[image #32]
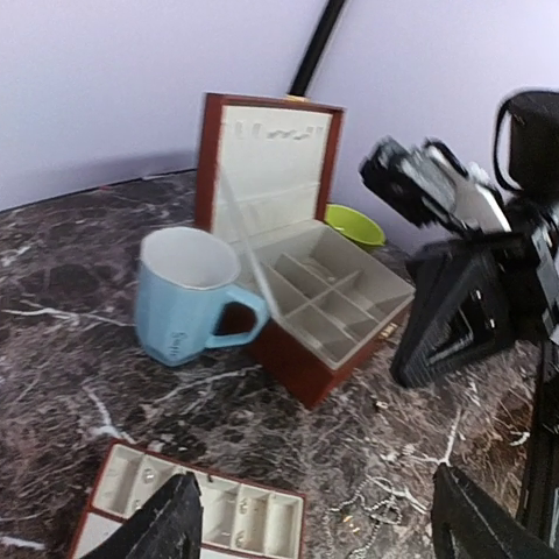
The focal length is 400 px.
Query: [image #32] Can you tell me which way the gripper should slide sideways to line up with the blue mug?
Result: Left
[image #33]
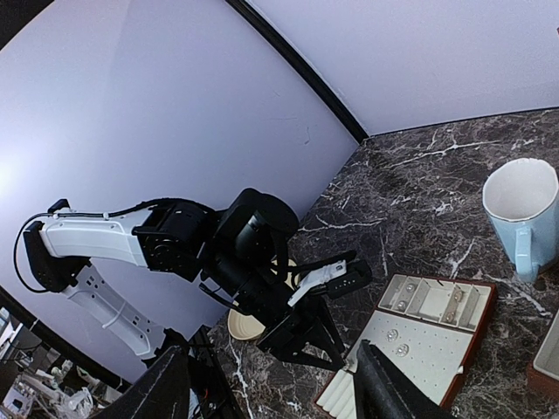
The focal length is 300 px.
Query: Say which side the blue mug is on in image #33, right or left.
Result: Right
